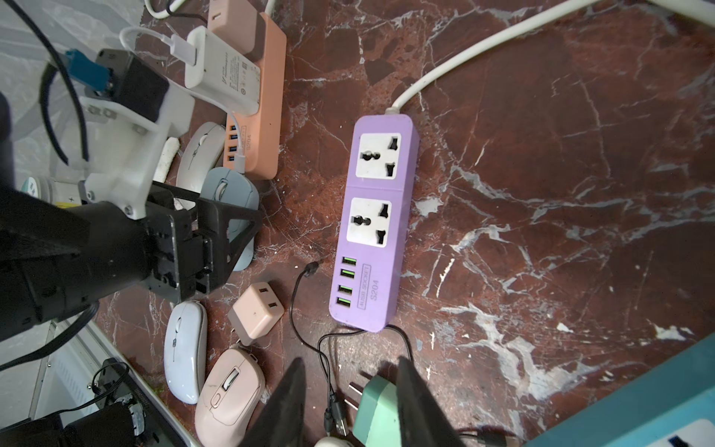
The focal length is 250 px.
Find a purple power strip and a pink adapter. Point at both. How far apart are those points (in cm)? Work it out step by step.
Purple power strip: at (372, 231), depth: about 19.8 cm
Pink adapter: at (255, 309), depth: about 24.7 cm
Gap across the image: about 13.2 cm
Depth gap = 24.7 - 19.8 = 4.9 cm
Straight-line distance = sqrt(gap across the image^2 + depth gap^2) = sqrt(13.2^2 + 4.9^2) = 14.1 cm
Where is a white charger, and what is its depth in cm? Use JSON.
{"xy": [222, 73], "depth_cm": 21.9}
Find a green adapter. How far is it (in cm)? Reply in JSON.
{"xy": [377, 410], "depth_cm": 19.0}
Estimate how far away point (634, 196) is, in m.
0.160
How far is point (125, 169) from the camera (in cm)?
16.3
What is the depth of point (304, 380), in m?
0.092
